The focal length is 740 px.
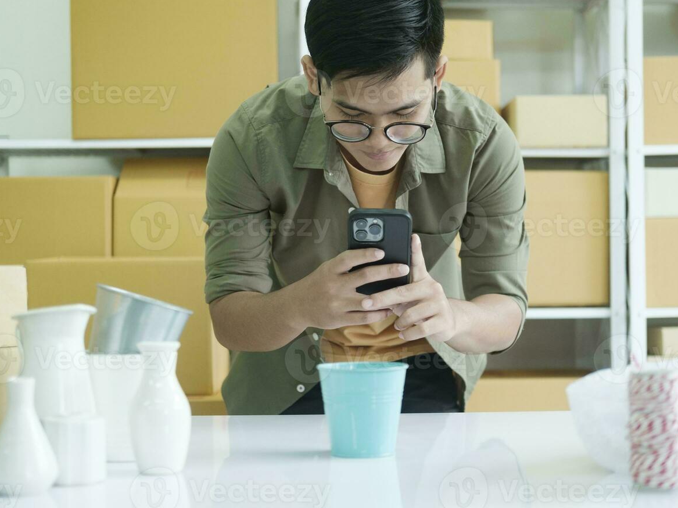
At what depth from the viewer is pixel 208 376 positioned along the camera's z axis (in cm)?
181

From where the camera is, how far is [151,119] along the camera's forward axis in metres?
1.97

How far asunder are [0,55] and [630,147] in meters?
1.90

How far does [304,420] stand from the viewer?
0.99 meters

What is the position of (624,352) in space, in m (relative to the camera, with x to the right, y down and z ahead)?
(0.81, 0.28, 2.10)

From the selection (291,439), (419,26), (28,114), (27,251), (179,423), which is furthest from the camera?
(28,114)

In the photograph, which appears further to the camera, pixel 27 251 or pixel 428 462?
pixel 27 251

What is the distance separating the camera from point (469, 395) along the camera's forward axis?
4.40 ft

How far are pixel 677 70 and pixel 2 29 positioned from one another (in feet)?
6.59

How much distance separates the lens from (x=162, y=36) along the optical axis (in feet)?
6.39

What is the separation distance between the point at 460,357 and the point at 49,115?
1644 mm

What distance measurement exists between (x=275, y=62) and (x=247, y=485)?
57.2 inches

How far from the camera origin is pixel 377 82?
1.02m

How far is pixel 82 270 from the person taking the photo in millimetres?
1813

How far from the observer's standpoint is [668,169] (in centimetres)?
202

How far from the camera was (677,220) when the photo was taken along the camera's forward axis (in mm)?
2022

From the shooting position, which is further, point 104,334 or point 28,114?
point 28,114

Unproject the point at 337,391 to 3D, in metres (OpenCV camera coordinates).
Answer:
(0.00, 0.14, 0.76)

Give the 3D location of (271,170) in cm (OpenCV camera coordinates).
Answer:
(-11, -14, 124)

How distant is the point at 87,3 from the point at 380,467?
1632mm

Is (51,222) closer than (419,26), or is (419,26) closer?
(419,26)

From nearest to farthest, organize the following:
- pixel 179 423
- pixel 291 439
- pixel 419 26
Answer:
pixel 179 423 < pixel 291 439 < pixel 419 26

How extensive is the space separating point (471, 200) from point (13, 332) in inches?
29.5
